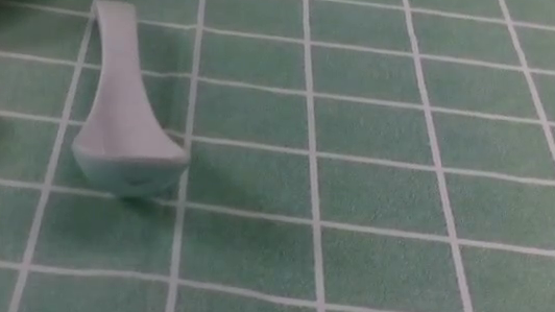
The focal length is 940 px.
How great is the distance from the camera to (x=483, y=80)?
1.415ft

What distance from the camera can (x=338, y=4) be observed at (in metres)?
0.463

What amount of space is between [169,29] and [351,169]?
112 mm

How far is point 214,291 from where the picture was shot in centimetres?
30.4

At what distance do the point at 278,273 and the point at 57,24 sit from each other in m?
0.166

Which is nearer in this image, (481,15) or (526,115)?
(526,115)

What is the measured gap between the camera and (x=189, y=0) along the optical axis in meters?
0.445

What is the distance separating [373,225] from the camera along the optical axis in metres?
0.344

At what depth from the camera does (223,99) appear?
1.272ft

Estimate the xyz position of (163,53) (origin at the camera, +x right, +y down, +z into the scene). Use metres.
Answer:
(-0.049, -0.044, 0.407)

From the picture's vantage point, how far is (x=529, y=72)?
17.41 inches

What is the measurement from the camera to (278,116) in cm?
38.6

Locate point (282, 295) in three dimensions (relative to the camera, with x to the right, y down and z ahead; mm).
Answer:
(2, 46, 309)

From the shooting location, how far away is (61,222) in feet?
1.038

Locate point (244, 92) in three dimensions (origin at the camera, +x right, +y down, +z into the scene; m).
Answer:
(-0.014, -0.026, 0.394)

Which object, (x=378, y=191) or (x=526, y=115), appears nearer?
(x=378, y=191)

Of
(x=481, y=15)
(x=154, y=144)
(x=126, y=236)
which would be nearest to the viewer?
(x=126, y=236)

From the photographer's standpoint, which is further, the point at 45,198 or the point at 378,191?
the point at 378,191

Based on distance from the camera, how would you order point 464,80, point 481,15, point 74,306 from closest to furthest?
1. point 74,306
2. point 464,80
3. point 481,15

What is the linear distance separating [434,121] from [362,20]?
7.8 cm

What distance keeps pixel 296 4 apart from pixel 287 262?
0.173 m

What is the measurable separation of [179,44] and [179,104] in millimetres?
45

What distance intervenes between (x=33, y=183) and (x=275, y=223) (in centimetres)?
8.7
